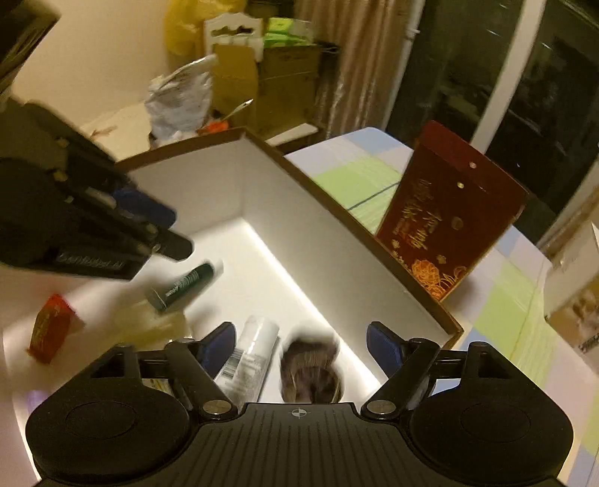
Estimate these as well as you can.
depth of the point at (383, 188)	0.39m
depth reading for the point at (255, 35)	0.97m
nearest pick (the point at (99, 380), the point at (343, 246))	The point at (99, 380)
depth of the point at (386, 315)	0.18m
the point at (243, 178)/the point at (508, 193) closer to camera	The point at (508, 193)
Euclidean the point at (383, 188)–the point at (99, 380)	0.41m
